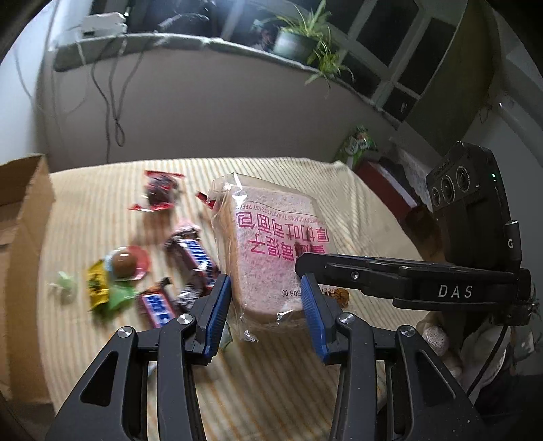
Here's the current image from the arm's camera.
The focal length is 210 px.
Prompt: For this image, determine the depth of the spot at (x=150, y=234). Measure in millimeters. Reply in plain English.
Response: 198 mm.

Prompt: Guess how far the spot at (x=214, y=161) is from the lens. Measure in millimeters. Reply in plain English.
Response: Roughly 323 mm from the viewpoint.

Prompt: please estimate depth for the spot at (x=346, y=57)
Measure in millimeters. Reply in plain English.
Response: It's about 1330 mm away.

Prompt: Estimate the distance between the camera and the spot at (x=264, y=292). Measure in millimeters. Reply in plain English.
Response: That's 107 mm.

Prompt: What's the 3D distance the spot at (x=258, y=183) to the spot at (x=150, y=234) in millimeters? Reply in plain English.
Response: roughly 133 mm

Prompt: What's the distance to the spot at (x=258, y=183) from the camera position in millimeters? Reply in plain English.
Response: About 149 mm.

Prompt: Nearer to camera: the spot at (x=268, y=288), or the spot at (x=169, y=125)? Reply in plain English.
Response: Should be the spot at (x=268, y=288).

